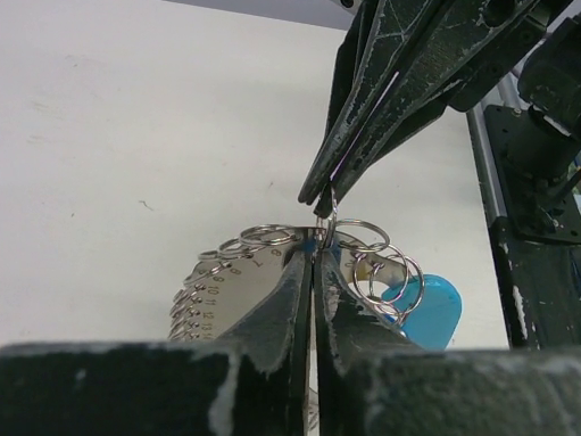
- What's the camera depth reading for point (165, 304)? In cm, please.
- 33.0 centimetres
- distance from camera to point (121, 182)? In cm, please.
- 40.2 centimetres
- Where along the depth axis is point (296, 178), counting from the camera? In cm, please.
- 42.1 centimetres
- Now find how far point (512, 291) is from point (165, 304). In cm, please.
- 27.5 centimetres
